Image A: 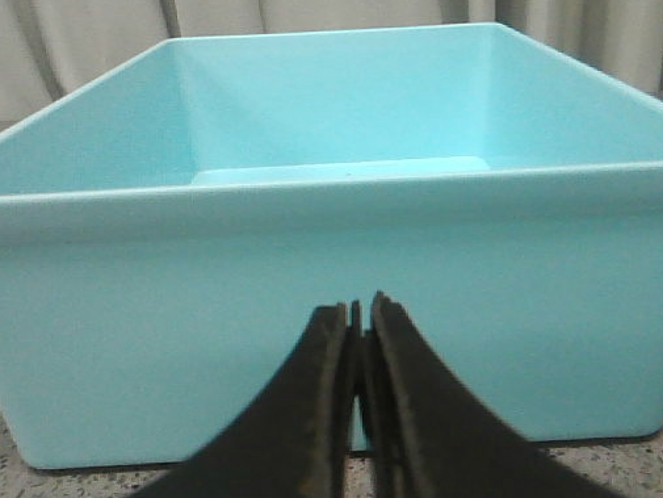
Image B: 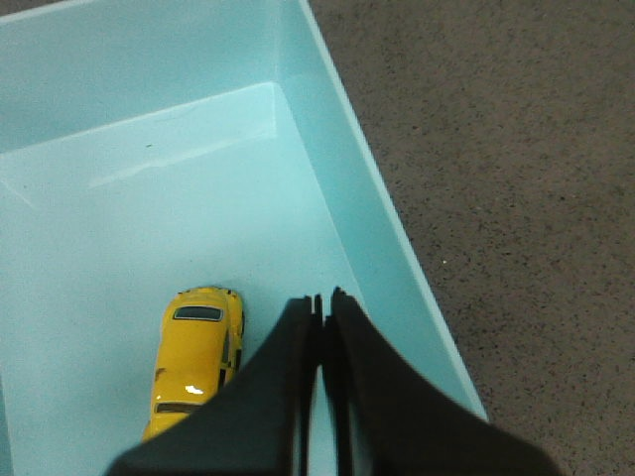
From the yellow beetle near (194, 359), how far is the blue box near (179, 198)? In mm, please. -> From the yellow beetle near (194, 359) to the blue box near (179, 198) it is 118 mm.
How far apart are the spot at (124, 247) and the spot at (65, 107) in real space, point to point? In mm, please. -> The segment joining the spot at (124, 247) and the spot at (65, 107) has a length of 98 mm.
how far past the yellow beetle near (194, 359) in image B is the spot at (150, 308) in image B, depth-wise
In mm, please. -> The additional distance from the camera to the spot at (150, 308) in image B, beyond the yellow beetle near (194, 359) in image B, is 47 mm.
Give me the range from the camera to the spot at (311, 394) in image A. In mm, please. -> The spot at (311, 394) in image A lies at roughly 86 mm from the camera.
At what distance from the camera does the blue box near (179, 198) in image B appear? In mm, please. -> Looking through the camera, the blue box near (179, 198) in image B is about 332 mm away.
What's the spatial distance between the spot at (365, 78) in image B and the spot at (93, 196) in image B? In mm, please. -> Taking depth into account, the spot at (365, 78) in image B and the spot at (93, 196) in image B are 214 mm apart.
